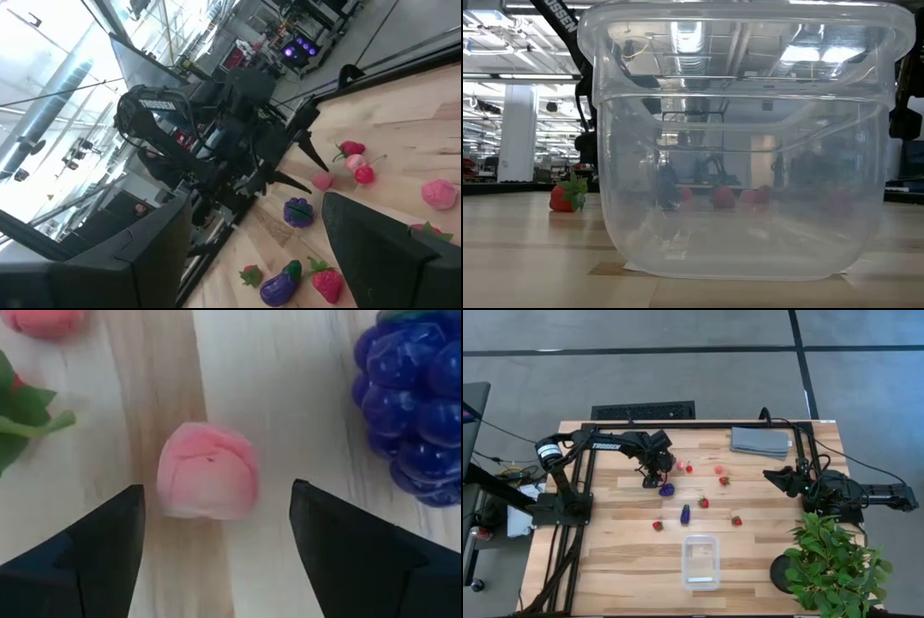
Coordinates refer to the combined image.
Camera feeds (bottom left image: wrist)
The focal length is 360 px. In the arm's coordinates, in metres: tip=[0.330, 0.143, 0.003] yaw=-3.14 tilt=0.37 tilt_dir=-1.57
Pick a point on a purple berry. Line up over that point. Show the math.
Purple berry: at (445, 399)
Where the gripper would land: (215, 498)
Gap right in the picture ≈ 0.048 m
Gap up in the picture ≈ 0.027 m
Picture right, in the arm's axes = (cos(yaw), sin(yaw)) = (cos(-3.14), sin(-3.14)) = (-1.000, -0.002)
Picture up, in the arm's axes = (-sin(yaw), cos(yaw)) = (0.002, -1.000)
Move = gap right · picture right + gap up · picture up = 0.048 · (-1.000, -0.002) + 0.027 · (0.002, -1.000) = (-0.048, -0.027) m
Target = tip + move = (0.330, 0.143) + (-0.048, -0.027) = (0.282, 0.116) m
Distance to move = √((-0.048)² + (-0.027)²) = 0.055 m
Already lined up (within 0.02 m)? 0.055 ≥ 0.02, so no
